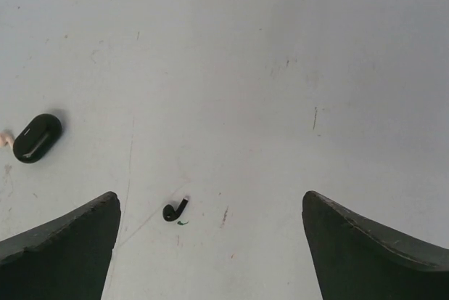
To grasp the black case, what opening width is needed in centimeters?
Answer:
approximately 3.7 centimetres
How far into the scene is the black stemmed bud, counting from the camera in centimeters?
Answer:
approximately 33.2 centimetres
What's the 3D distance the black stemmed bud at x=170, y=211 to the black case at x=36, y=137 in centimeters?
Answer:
approximately 18.5 centimetres
